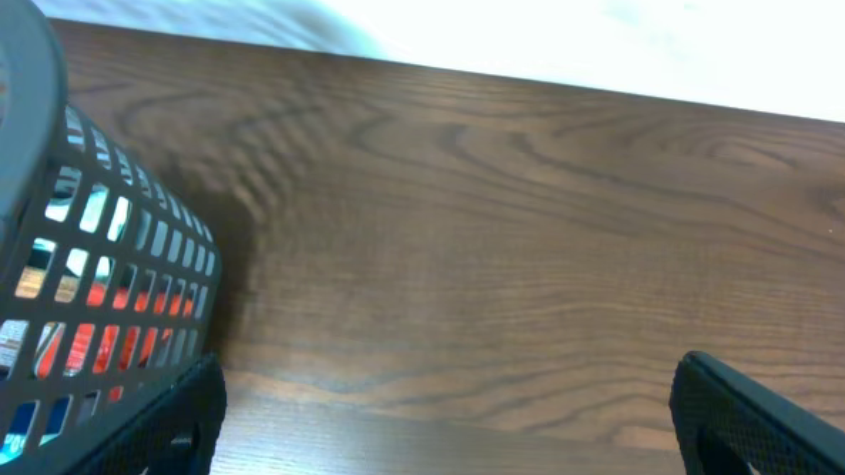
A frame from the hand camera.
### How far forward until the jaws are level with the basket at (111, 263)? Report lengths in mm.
About 150 millimeters.

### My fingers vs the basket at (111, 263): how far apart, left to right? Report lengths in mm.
Just about 190 millimeters left.

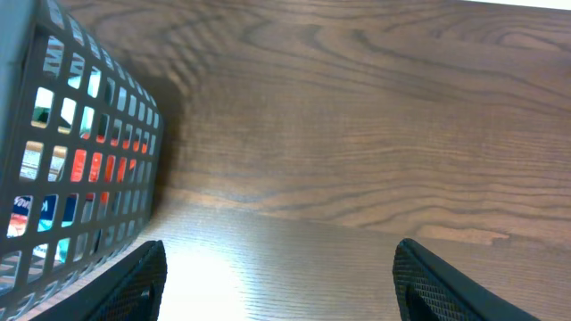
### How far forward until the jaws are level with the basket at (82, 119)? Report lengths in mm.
About 145 millimeters.

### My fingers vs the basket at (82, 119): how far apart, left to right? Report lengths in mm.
Just about 158 millimeters left.

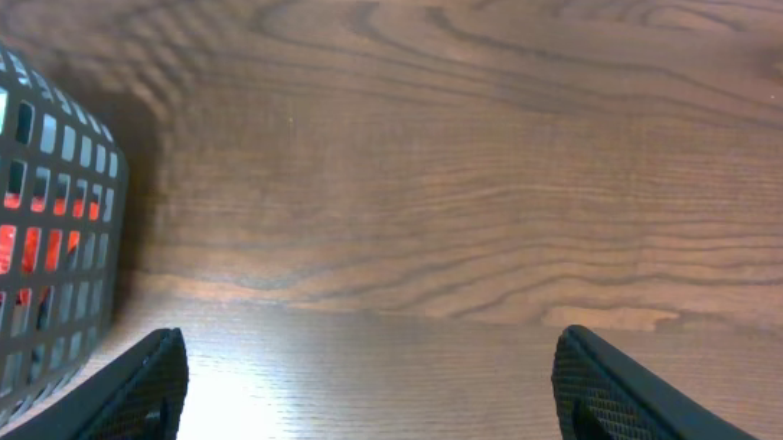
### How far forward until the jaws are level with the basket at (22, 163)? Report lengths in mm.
About 167 millimeters.

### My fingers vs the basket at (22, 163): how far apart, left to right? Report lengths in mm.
Just about 196 millimeters left.

